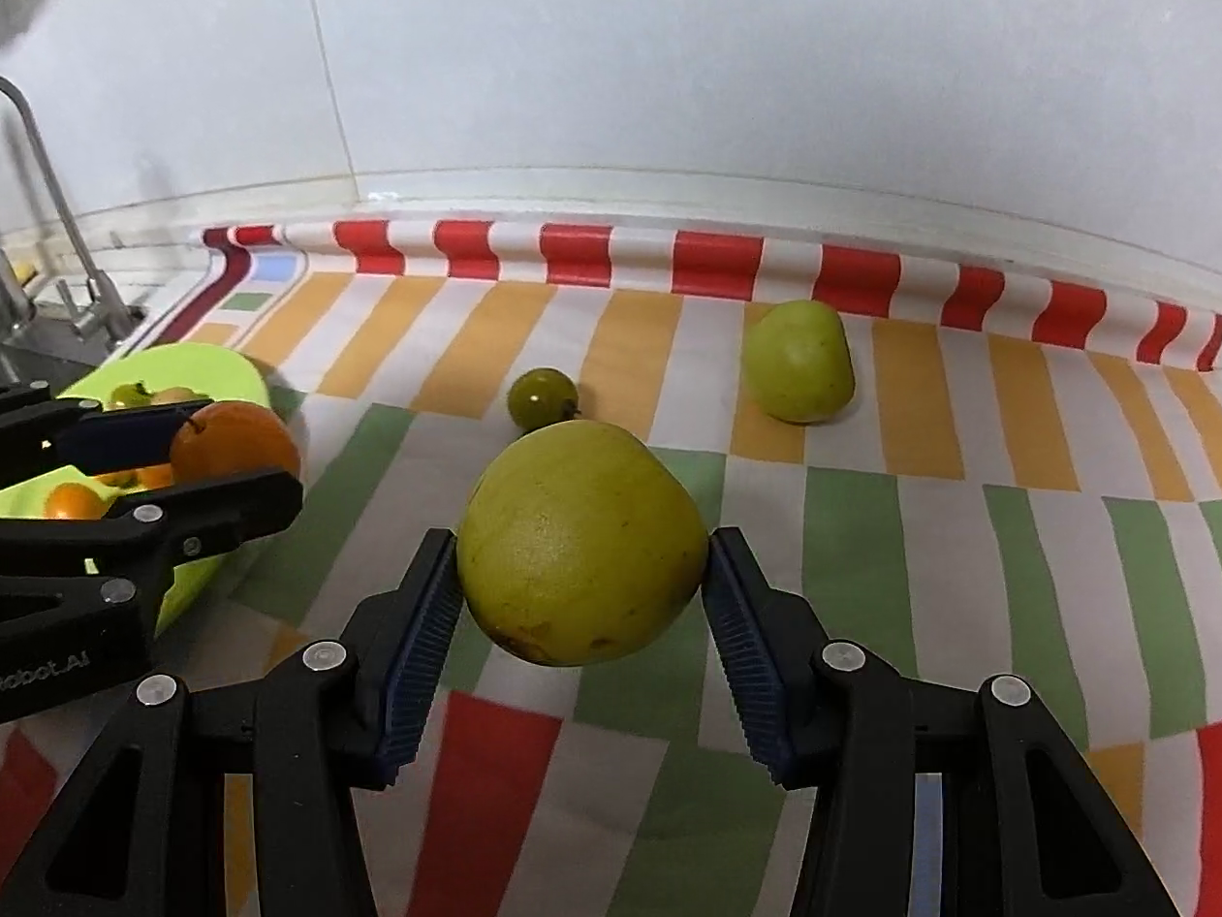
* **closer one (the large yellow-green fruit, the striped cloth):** The large yellow-green fruit.
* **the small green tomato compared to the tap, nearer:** The small green tomato.
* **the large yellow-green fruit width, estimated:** 4.6 cm.
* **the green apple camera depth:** 21.7 cm.
